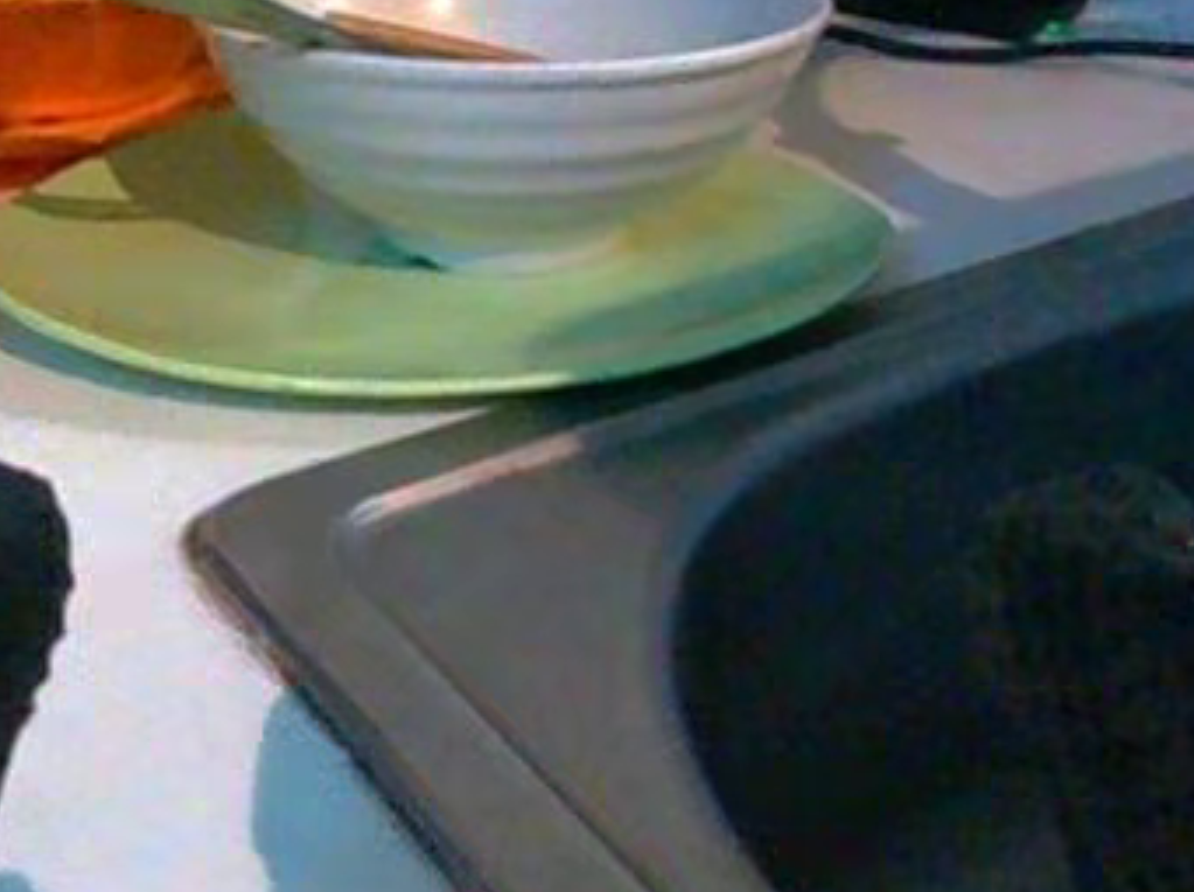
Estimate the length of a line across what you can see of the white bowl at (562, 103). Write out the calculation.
Physical span ≈ 12.1 cm
Endpoints: (239, 103), (775, 103)
Apparent span = 775 − 239 = 536 px
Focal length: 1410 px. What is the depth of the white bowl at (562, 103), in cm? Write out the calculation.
Depth = focal length × physical span ÷ apparent span = 1410 × 12.1 ÷ 536 = 31.8 cm
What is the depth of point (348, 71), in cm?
29.1
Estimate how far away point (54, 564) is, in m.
0.098
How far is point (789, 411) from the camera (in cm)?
30.0
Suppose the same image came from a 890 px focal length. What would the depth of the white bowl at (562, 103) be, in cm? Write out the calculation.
Depth = focal length × physical span ÷ apparent span = 890 × 12.1 ÷ 536 = 20.1 cm
